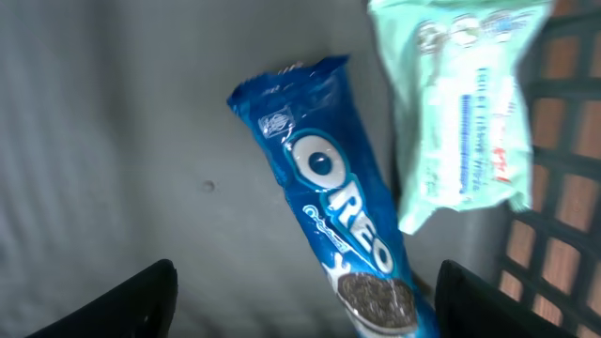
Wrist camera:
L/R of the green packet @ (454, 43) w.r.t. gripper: Right.
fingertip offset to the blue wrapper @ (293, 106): Left: 3 mm, up: 37 mm, forward: 67 mm.
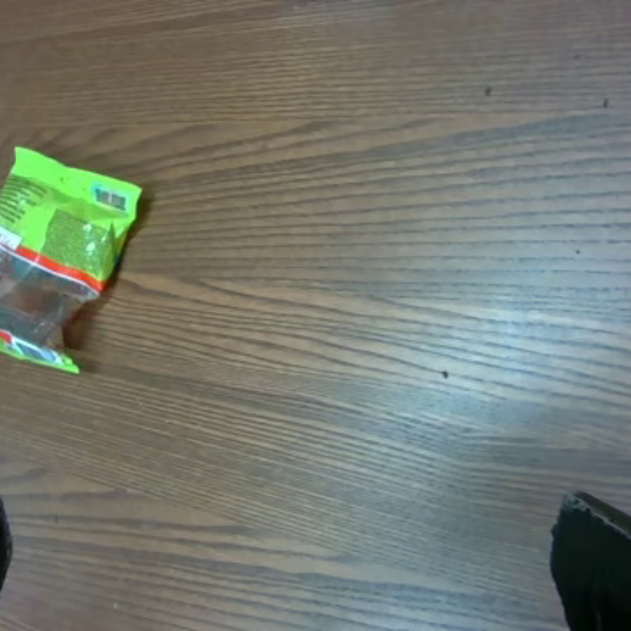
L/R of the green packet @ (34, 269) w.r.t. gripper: Left.
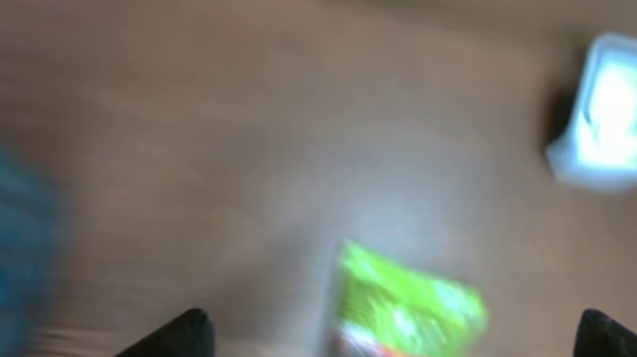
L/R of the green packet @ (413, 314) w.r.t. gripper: Right.
